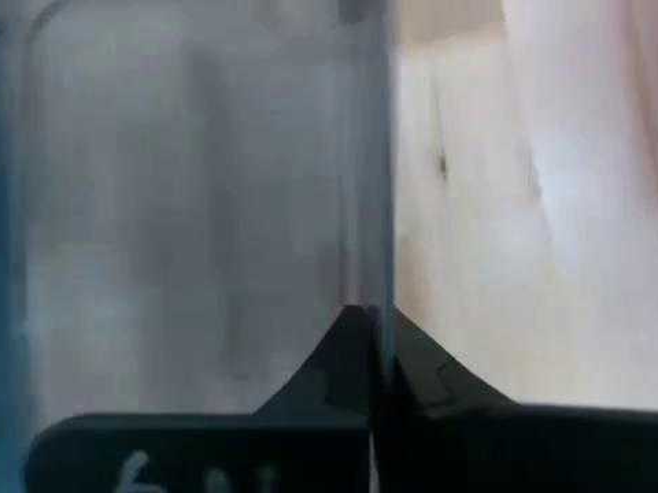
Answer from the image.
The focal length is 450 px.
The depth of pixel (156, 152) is 18.5 cm.
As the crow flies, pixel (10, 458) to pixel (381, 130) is 21.0 cm.
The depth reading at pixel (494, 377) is 16.7 cm.
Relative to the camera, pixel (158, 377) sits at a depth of 18.3 cm.
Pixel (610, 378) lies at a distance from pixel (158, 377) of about 17.3 cm.
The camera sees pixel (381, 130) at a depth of 17.6 cm.
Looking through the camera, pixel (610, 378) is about 16.0 cm away.
